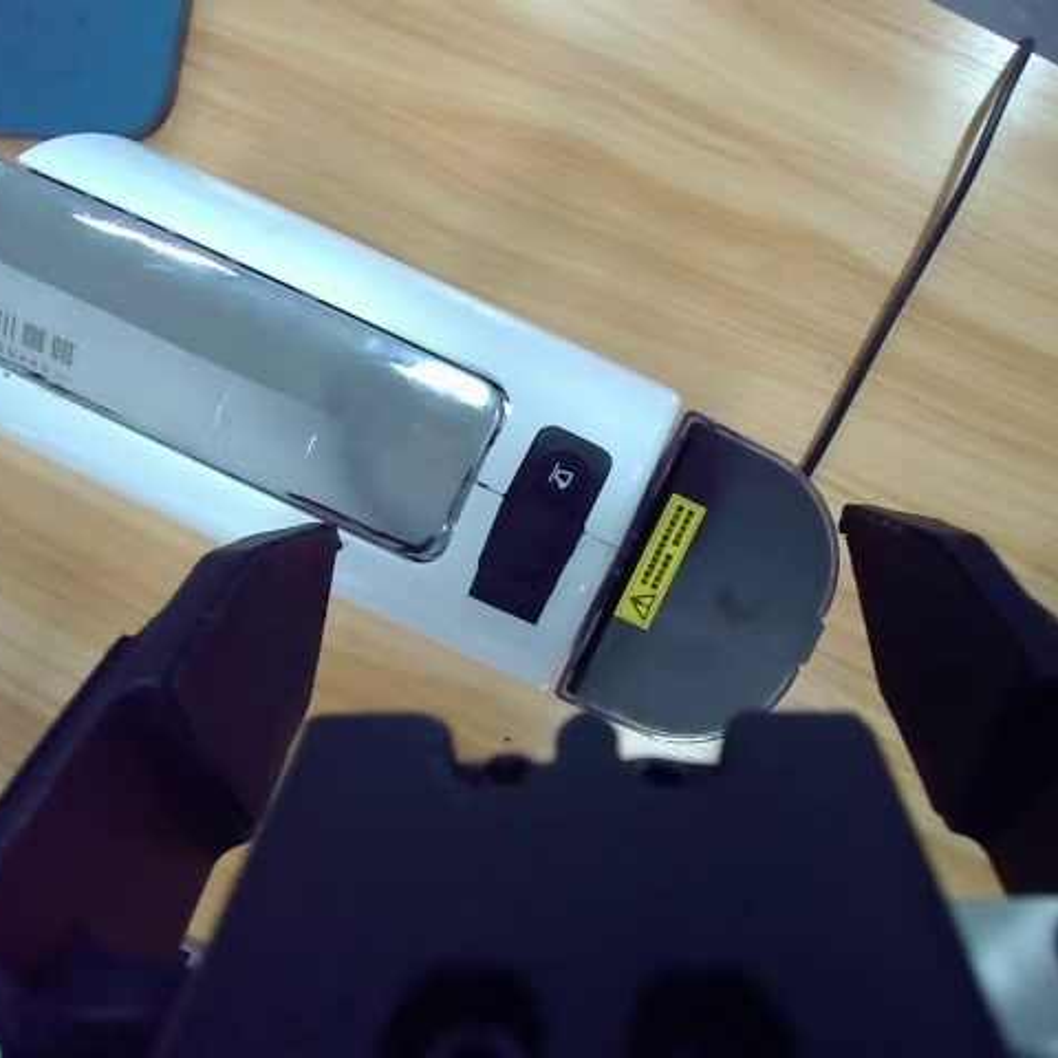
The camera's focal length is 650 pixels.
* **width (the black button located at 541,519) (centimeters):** 2
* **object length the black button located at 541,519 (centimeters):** 5
